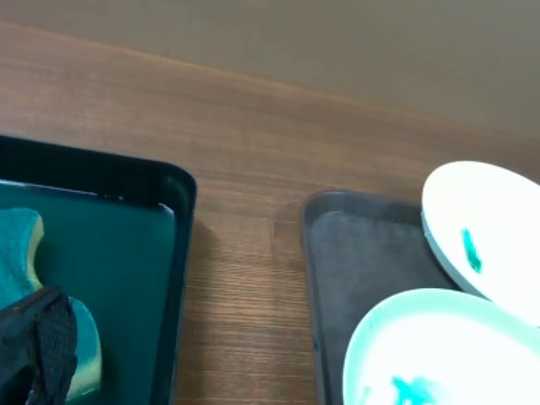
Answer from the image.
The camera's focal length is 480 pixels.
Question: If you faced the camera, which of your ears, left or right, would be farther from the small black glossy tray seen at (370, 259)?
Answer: right

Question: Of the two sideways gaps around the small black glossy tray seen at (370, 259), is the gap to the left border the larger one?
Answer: yes

